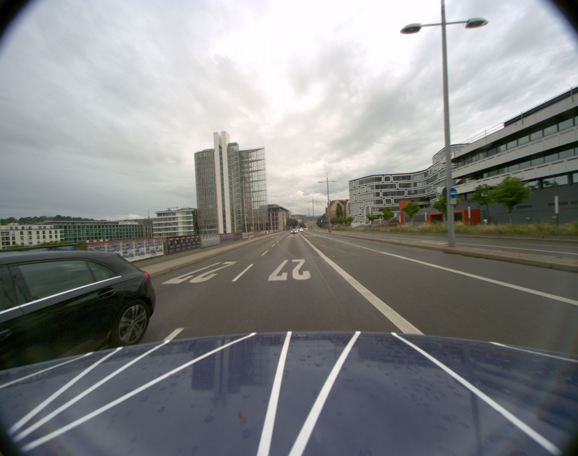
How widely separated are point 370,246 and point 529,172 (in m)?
37.9

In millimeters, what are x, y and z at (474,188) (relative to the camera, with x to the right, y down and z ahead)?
(39953, -9033, 43906)

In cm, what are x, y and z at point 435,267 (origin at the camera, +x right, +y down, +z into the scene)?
(607, 156, 849)

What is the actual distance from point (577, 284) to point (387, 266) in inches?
199

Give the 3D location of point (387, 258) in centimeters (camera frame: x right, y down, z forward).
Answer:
(545, 159, 1135)

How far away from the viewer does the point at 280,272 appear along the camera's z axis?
25.7ft

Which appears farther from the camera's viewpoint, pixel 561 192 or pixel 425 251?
pixel 561 192

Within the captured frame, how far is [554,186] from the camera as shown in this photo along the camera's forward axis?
36.8 meters

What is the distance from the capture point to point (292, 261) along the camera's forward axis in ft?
33.8

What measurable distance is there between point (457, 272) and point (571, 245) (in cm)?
1486

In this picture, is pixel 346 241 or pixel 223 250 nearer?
pixel 223 250

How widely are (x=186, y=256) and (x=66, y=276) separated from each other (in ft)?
35.4

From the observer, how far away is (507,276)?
262 inches

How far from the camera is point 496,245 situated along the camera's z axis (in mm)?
16105

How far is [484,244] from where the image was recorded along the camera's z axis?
17241 millimetres

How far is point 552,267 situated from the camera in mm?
6873

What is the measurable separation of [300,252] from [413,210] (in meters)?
32.4

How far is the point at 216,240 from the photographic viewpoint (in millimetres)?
17091

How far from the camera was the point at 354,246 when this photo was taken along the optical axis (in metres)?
18.7

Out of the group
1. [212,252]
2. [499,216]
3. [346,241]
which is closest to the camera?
[212,252]

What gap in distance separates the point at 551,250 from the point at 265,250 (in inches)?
719

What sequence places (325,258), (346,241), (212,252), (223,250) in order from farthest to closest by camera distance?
(346,241)
(223,250)
(212,252)
(325,258)

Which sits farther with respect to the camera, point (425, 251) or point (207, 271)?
point (425, 251)
